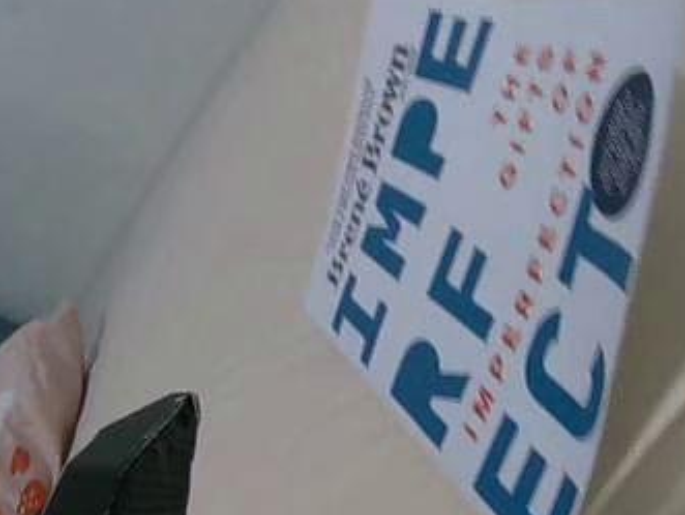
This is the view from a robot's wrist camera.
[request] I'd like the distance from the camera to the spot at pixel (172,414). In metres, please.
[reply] Approx. 0.099 m.
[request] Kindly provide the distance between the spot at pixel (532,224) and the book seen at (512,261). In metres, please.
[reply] Approx. 0.013 m.
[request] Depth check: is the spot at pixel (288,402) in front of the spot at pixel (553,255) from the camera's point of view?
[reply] No.
